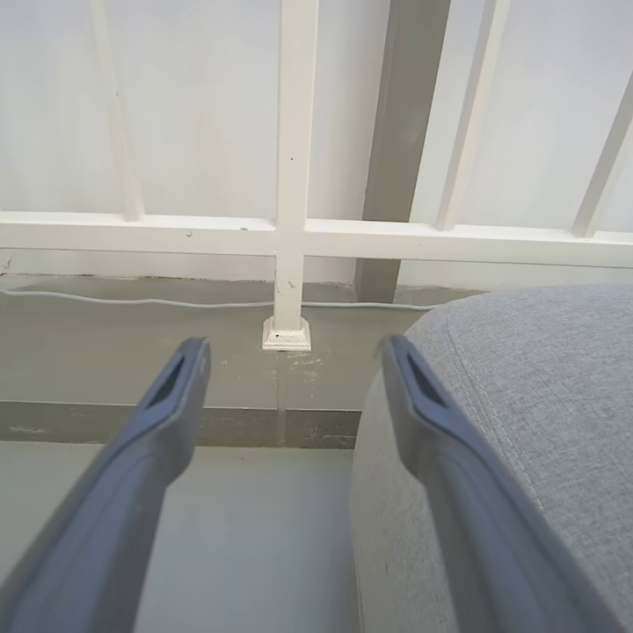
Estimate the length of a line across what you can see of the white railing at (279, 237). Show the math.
Actual span ≈ 36.4 cm
Opposite edges: (279, 69), (279, 349)
Span in pixels = 349 − 69 = 280 px
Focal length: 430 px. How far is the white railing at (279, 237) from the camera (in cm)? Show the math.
Distance from the camera = focal length × actual span / span in pixels = 430 × 36.4 / 280 = 55.9 cm
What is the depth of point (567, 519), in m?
0.160
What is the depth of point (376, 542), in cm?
27.6
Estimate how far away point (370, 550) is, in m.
0.289
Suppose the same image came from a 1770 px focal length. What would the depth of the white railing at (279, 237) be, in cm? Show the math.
Distance from the camera = focal length × actual span / span in pixels = 1770 × 36.4 / 280 = 230.1 cm
